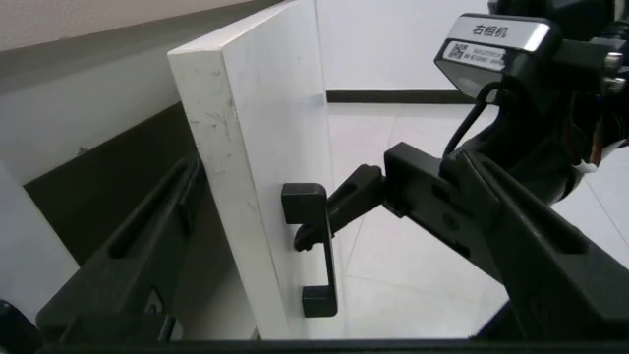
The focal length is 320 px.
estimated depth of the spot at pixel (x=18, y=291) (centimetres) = 18.8
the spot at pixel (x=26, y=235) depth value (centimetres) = 19.1
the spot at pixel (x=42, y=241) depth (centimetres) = 20.0
